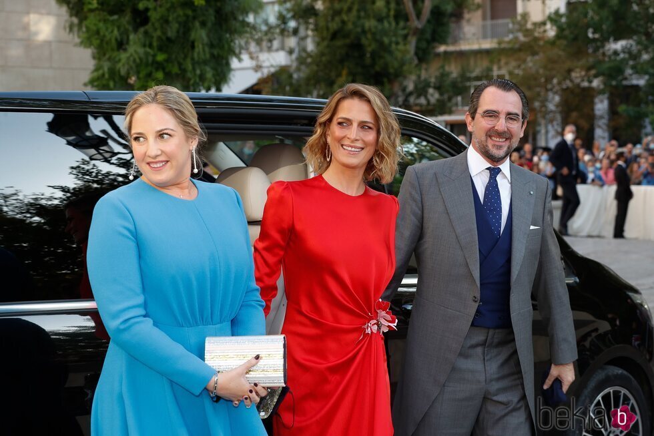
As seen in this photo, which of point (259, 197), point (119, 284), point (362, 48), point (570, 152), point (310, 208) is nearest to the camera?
point (119, 284)

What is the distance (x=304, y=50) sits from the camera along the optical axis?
873 inches

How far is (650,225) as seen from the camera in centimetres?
1513

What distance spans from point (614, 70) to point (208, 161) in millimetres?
29252

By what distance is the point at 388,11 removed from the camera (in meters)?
20.6

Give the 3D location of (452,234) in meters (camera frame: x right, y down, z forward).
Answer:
(0.48, 0.06, 2.98)

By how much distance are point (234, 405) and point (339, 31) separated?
1903 cm

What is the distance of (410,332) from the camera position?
313 cm

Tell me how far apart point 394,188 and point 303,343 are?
42.2 inches

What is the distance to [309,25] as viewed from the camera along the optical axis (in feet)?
73.6

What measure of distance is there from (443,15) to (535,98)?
9658 mm

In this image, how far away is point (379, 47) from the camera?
779 inches

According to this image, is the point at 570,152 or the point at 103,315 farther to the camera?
the point at 570,152

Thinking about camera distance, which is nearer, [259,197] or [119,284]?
[119,284]

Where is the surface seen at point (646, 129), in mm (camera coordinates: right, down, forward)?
(13191, -3639, 32188)

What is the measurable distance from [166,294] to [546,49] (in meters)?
31.1

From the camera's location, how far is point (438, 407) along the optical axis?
302 cm

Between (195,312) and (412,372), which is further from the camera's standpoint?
(412,372)

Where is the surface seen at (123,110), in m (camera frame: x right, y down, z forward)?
(-0.76, -0.40, 2.90)

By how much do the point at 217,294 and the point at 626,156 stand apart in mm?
17680

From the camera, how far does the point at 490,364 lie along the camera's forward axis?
3.01m

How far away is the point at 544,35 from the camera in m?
32.2

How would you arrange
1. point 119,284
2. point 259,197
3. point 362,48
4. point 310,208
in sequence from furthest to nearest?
point 362,48
point 259,197
point 310,208
point 119,284
